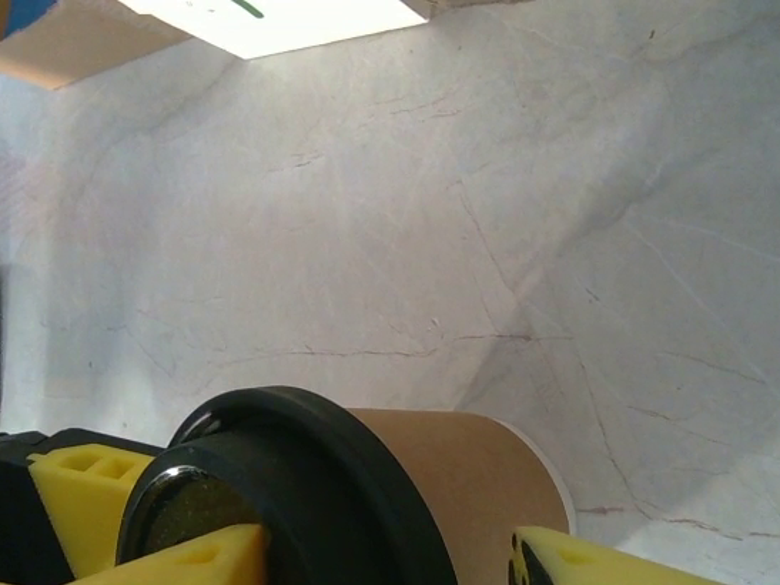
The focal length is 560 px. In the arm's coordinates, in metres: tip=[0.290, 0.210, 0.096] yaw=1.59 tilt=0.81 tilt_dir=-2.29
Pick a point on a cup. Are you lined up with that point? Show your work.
Cup: pixel (488, 487)
Going straight down, the gripper lands at: (390, 555)
Gap right in the image ≈ -0.003 m
Gap up in the image ≈ 0.005 m
Image right, in the arm's axes = (cos(yaw), sin(yaw)) = (cos(1.59), sin(1.59)) = (-0.019, 1.000)
Image up, in the arm's axes = (-sin(yaw), cos(yaw)) = (-1.000, -0.019)
Move = gap right · image right + gap up · image up = -0.003 · (-0.019, 1.000) + 0.005 · (-1.000, -0.019) = (-0.005, -0.003) m
New position = tip + move = (0.290, 0.210) + (-0.005, -0.003) = (0.285, 0.207) m
Distance to move = √((-0.005)² + (-0.003)²) = 0.006 m
Lined up (within 0.02 m)? 0.006 < 0.02, so yes
